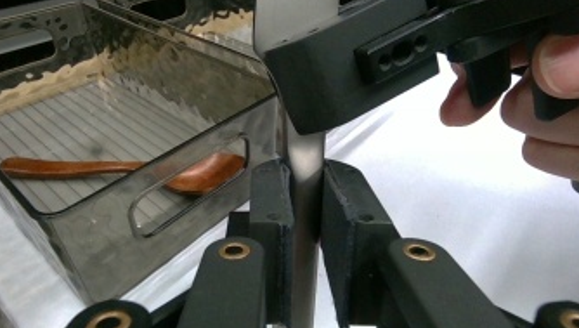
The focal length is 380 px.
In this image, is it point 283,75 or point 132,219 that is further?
point 132,219

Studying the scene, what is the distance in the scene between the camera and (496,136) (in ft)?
1.125

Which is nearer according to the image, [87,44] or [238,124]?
[238,124]

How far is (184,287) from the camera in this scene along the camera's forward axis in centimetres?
21.2

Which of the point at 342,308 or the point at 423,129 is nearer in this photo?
the point at 342,308

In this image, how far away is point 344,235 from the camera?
78 millimetres

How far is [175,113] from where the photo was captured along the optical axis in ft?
1.115

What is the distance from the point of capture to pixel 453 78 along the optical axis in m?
0.424

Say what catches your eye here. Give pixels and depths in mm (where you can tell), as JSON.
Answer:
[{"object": "wooden spoon", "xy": [118, 169]}, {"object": "flat metal strip", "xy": [302, 155], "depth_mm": 95}]

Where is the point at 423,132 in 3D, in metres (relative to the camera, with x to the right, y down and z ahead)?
(0.119, -0.028, 0.342)

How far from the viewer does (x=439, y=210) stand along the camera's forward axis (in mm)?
270

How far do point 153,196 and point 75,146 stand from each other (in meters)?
0.097

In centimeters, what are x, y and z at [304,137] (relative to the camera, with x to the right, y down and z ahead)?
(0.3, -0.6, 9.3)

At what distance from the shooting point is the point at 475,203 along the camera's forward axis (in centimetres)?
27.8

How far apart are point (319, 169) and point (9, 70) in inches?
14.53

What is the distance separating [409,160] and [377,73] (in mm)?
234

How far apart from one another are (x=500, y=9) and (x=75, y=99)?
372mm

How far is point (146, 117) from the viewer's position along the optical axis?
340 mm
